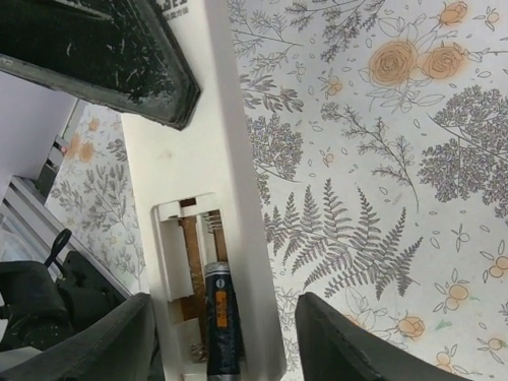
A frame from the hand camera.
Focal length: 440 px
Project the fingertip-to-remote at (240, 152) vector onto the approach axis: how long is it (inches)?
0.9 inches
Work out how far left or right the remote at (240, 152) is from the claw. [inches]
right: 0.2 inches
